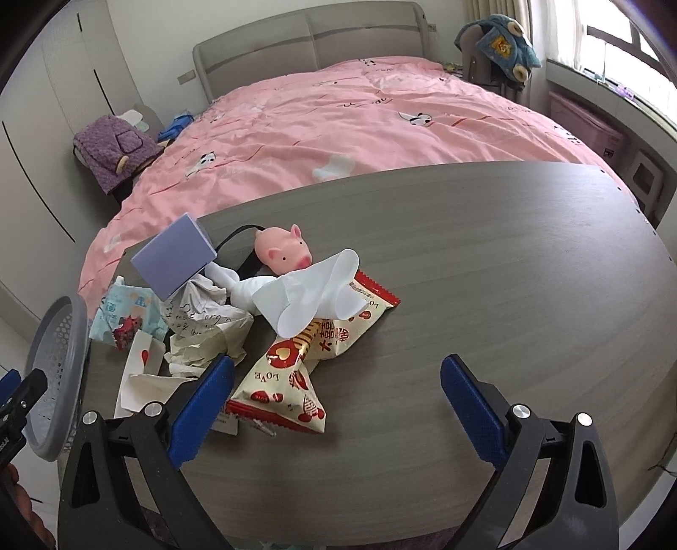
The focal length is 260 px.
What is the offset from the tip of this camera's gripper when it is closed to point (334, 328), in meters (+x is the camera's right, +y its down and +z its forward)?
(-0.004, -0.012, 0.013)

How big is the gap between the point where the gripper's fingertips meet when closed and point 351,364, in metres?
0.027

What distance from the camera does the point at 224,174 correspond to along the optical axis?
1.621ft

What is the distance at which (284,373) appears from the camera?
107mm

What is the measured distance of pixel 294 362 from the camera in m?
0.112

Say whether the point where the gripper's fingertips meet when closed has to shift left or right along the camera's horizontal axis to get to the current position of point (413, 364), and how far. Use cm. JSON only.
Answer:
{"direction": "right", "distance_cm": 4.3}

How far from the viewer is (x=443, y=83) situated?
83.8 cm

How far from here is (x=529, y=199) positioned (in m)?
0.207

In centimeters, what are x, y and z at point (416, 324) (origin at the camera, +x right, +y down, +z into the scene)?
(4.9, 2.6, 15.9)

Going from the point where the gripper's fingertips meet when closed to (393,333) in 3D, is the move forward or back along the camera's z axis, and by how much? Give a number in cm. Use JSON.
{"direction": "forward", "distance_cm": 2.9}

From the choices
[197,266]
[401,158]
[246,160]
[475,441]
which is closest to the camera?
[475,441]

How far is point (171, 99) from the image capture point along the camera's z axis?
1528 millimetres

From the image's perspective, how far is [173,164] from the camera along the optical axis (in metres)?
0.686

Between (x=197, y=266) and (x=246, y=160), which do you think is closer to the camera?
(x=197, y=266)

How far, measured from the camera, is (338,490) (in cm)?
10.8

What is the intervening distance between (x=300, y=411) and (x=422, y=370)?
75 millimetres

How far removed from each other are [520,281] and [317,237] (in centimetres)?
16.9

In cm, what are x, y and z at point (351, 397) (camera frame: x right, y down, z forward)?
(0.7, 6.6, 14.0)

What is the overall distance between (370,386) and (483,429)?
0.082 metres

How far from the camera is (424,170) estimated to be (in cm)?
25.4

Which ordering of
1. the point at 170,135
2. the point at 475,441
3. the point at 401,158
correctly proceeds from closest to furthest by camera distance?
the point at 475,441 < the point at 401,158 < the point at 170,135

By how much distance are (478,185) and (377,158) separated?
207mm

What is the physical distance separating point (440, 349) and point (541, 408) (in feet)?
0.265

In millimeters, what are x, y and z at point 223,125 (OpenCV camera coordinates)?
(-458, -626, 813)

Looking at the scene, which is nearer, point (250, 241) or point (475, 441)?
point (475, 441)

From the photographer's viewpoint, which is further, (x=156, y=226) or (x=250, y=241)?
(x=156, y=226)

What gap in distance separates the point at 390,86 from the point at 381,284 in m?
1.018
